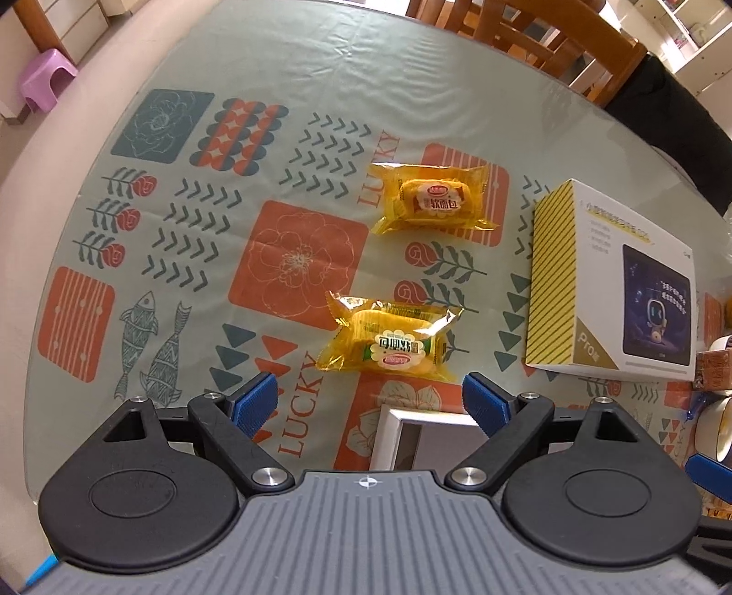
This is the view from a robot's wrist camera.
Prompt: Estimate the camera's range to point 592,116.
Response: Approximately 15.9 in.

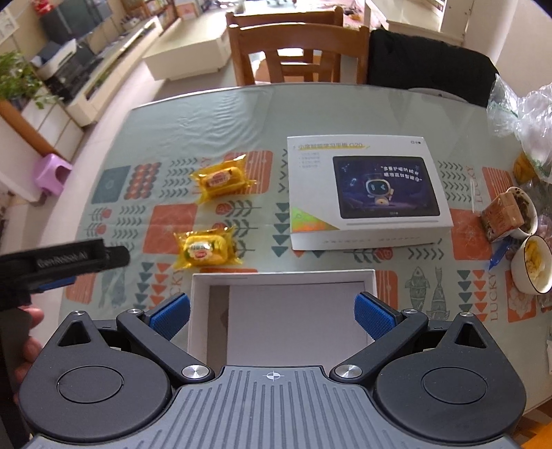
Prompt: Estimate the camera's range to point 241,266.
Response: Approximately 16.5 in.

